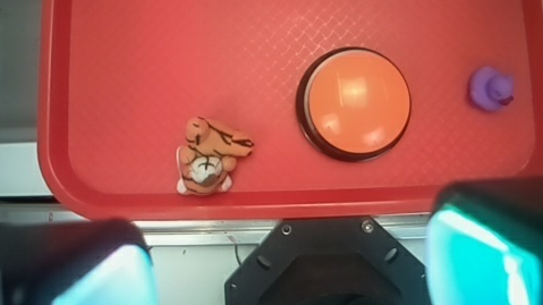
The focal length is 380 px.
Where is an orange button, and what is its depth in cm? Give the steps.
Location: (356, 102)
Opposite edges: (329, 54), (379, 155)
Apparent size = sqrt((379 - 329)^2 + (155 - 54)^2) = 113 px
Physical size: about 8.0 cm
Depth = focal length * physical size / apparent size = 380 * 8.0 / 113 = 26.9 cm
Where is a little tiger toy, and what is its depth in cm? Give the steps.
Location: (211, 154)
Opposite edges: (198, 194), (223, 126)
Apparent size = sqrt((223 - 198)^2 + (194 - 126)^2) = 72 px
Physical size: about 5.4 cm
Depth = focal length * physical size / apparent size = 380 * 5.4 / 72 = 28.5 cm
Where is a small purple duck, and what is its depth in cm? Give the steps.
Location: (490, 87)
Opposite edges: (468, 89), (512, 89)
Apparent size = 512 - 468 = 44 px
Physical size: about 3.4 cm
Depth = focal length * physical size / apparent size = 380 * 3.4 / 44 = 29.4 cm
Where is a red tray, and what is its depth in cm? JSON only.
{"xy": [157, 0], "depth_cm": 30.3}
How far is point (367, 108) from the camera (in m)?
0.27
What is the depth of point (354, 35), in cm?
30.3
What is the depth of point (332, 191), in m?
0.29
